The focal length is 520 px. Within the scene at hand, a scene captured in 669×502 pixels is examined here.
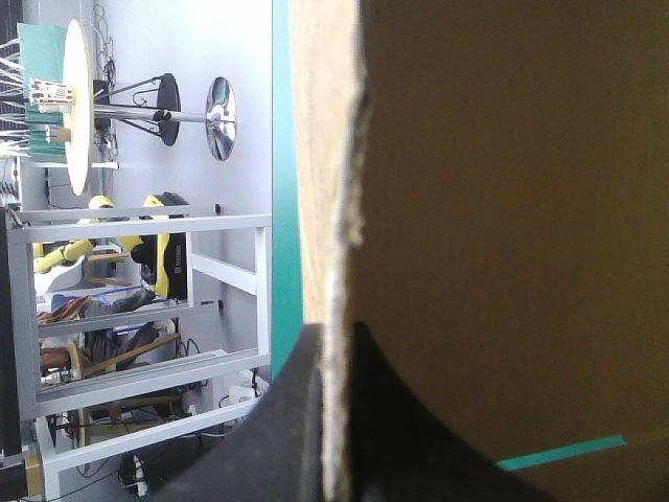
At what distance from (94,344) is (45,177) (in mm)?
1584

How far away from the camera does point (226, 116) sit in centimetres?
265.0

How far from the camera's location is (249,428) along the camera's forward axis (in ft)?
0.249

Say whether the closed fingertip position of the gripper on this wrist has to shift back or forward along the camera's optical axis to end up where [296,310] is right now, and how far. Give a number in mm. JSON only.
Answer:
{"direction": "forward", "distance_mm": 406}

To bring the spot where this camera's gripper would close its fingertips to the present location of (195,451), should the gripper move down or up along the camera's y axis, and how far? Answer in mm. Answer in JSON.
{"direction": "down", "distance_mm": 863}

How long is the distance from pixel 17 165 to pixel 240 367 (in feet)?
9.543

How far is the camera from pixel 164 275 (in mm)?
3265

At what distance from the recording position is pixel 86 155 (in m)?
2.261

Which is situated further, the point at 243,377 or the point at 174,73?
the point at 174,73

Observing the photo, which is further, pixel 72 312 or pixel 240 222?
pixel 72 312

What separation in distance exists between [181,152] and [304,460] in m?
3.385

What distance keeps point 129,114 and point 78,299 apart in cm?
122.7

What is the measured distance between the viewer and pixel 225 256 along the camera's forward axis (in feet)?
9.105

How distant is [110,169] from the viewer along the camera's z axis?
15.680 ft

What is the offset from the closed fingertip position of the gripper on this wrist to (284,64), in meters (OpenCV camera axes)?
(-0.048, -0.195, 0.405)

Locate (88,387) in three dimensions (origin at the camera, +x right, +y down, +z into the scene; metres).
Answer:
(-0.812, 0.545, 1.752)

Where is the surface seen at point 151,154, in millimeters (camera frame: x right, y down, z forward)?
(-1312, -521, 3799)

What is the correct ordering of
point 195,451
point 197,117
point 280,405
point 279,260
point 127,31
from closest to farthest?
point 280,405 → point 279,260 → point 195,451 → point 197,117 → point 127,31

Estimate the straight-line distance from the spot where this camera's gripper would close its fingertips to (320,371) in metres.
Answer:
0.028

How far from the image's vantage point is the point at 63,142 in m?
2.827

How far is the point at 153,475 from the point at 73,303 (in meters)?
1.684

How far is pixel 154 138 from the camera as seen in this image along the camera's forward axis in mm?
3697

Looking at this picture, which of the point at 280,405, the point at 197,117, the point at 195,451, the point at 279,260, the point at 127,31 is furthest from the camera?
the point at 127,31

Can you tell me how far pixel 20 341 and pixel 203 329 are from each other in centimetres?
166.2

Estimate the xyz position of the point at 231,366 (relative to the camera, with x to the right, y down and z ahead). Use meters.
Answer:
(-0.395, 0.565, 2.073)

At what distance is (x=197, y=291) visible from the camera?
10.322 feet

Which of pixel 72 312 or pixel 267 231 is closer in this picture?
pixel 267 231
